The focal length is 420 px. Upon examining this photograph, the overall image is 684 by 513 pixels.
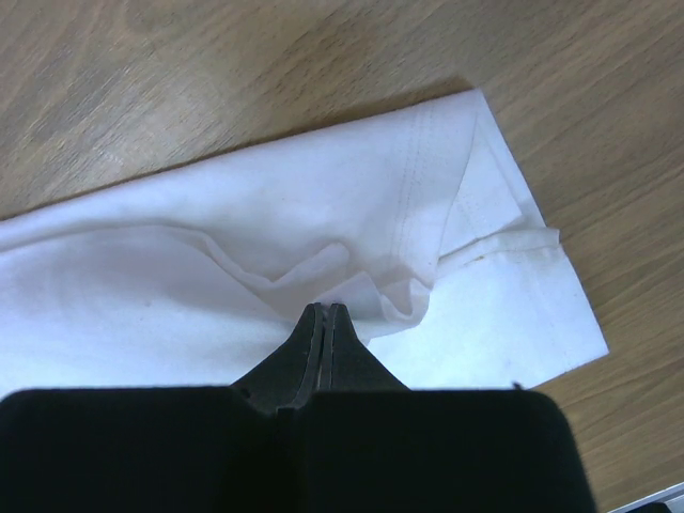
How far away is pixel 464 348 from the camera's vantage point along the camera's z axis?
0.214 metres

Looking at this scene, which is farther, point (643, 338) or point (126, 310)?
point (643, 338)

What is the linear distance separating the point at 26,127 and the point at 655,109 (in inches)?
9.48

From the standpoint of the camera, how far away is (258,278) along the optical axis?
0.184m

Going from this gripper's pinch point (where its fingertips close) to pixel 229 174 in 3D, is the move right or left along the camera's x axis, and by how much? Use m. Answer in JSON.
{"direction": "left", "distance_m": 0.039}

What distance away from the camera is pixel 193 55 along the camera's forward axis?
14.5cm

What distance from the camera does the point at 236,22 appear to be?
0.141 m

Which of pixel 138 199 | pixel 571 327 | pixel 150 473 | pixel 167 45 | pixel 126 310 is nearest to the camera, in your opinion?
pixel 150 473

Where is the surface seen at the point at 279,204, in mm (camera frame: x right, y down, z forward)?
(-27, -22, 171)

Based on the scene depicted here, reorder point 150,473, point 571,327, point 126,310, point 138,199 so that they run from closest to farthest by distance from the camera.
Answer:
point 150,473 < point 138,199 < point 126,310 < point 571,327

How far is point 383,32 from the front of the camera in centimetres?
14.5

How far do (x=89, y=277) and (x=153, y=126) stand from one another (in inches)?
2.87

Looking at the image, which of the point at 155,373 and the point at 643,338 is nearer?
the point at 155,373

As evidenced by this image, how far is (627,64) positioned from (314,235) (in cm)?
13.7

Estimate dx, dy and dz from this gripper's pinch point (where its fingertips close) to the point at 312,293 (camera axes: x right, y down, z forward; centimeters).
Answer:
(-0.8, -0.4, 3.8)

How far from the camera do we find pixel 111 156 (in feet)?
0.522

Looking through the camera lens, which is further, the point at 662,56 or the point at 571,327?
the point at 571,327

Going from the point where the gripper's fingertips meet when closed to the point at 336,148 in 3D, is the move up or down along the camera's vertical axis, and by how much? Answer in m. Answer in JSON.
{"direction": "up", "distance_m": 0.062}

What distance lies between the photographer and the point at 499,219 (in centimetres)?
18.2

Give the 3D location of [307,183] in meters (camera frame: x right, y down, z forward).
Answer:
(-0.015, -0.030, 0.167)

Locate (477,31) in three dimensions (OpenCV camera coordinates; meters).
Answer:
(0.047, -0.080, 0.147)

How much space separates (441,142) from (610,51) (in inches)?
2.71

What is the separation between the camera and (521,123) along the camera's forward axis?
0.537 feet

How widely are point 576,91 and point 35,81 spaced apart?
19.8 cm

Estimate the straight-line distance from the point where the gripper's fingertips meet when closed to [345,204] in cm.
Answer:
4.9

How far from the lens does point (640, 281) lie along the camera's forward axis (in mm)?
205

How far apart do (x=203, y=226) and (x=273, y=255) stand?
31 millimetres
